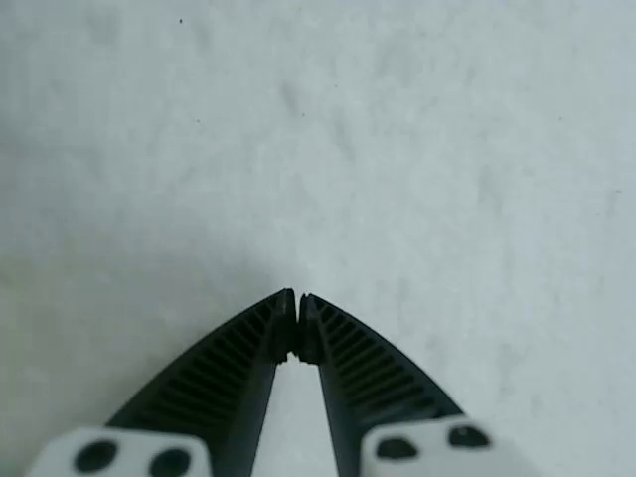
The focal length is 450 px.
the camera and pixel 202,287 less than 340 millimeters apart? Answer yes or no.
Yes.

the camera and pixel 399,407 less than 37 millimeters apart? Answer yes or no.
No.

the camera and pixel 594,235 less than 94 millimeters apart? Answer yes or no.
No.

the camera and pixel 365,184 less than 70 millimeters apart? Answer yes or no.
No.

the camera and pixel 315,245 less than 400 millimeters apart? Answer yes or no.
Yes.

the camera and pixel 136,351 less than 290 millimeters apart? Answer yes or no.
Yes.

